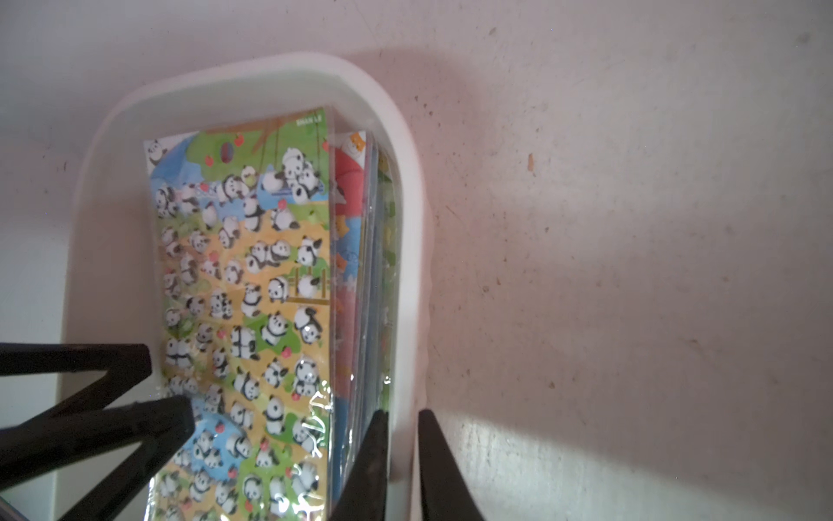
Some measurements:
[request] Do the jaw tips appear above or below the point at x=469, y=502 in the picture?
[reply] In the picture, the jaw tips are above the point at x=469, y=502.
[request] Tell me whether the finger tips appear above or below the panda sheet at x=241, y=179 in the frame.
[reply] The finger tips appear below the panda sheet at x=241, y=179 in the frame.
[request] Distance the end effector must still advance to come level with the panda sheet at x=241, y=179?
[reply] 6.7 centimetres.
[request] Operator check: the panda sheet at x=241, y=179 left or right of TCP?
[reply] Should be left.
